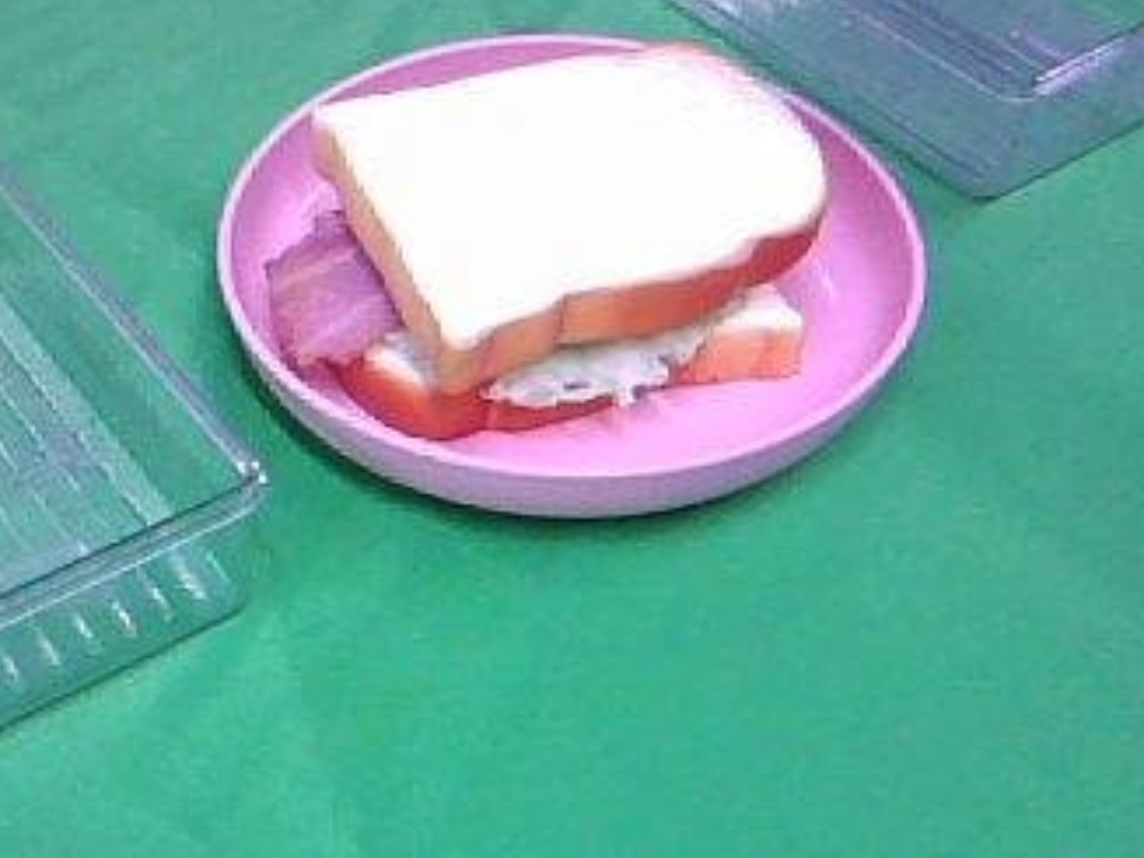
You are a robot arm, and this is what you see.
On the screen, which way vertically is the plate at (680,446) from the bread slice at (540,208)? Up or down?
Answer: down
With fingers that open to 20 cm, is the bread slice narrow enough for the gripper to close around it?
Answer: yes
